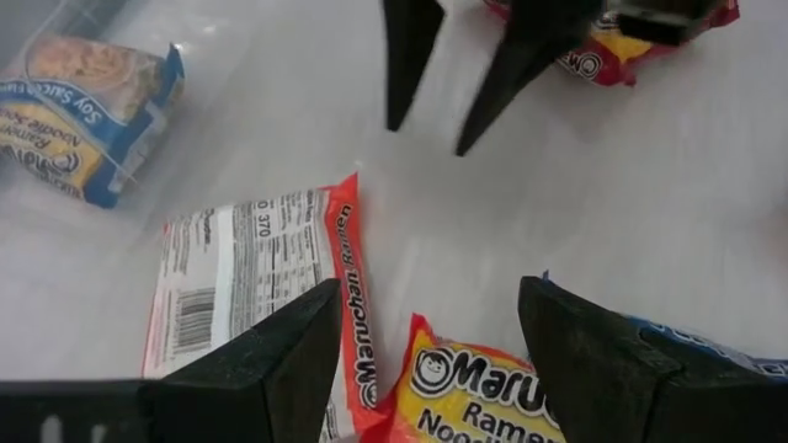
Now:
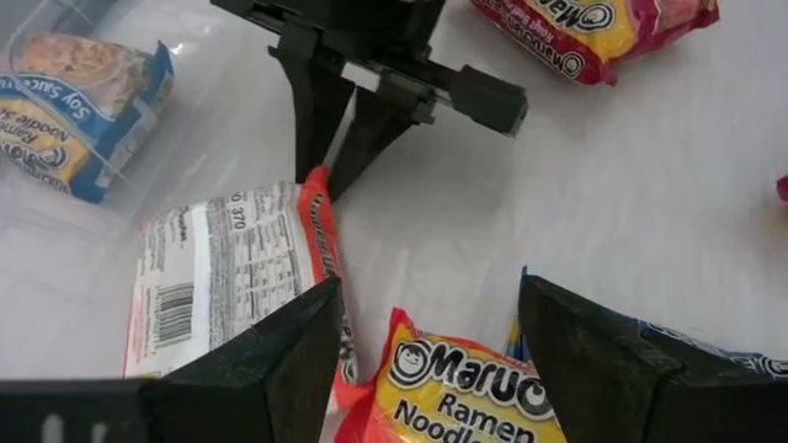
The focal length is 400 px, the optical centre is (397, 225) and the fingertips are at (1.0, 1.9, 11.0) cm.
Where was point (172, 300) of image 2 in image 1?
[193, 305]
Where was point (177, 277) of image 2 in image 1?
[200, 282]
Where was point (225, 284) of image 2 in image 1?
[247, 292]
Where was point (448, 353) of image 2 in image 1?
[471, 361]
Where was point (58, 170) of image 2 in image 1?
[71, 175]
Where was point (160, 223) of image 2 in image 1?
[185, 224]
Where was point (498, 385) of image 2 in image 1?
[524, 395]
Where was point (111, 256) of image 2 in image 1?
[127, 260]
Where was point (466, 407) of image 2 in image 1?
[492, 417]
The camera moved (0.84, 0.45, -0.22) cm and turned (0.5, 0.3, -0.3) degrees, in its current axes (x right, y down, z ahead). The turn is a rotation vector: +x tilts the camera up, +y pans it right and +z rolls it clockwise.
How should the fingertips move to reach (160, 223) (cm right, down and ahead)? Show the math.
Match in image 1: (185, 224)
Lens distortion: small, but the point shifts too little to triangulate reliably
Depth ~ 21.8 cm
Right of the camera = (x - centre x) * depth / focal length = (160 - 397) * 21.8 / 400 = -12.9 cm
Down from the camera = (y - centre y) * depth / focal length = (223 - 225) * 21.8 / 400 = -0.1 cm
From the fingertips = (right, down, depth) - fingertips = (-12.9, -0.1, 21.8) - (1.0, 1.9, 11.0) = (-13.9, -2.0, 10.8) cm
If I closed now, would that point be between the fingertips? no
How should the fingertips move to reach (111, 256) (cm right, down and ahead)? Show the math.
Match in image 1: (127, 260)
Lens distortion: small, but the point shifts too little to triangulate reliably
Depth ~ 24.5 cm
Right of the camera ~ -17.7 cm
Down from the camera ~ 1.9 cm
From the fingertips = (right, down, depth) - fingertips = (-17.7, 1.9, 24.5) - (1.0, 1.9, 11.0) = (-18.7, 0.0, 13.5) cm
If I closed now, would that point be between the fingertips? no
